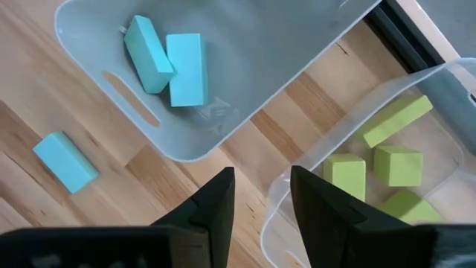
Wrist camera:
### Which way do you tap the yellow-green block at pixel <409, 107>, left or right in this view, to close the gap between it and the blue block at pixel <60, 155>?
left

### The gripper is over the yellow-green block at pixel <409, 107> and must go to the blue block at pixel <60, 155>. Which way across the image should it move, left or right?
left

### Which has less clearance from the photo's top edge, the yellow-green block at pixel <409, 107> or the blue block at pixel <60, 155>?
the yellow-green block

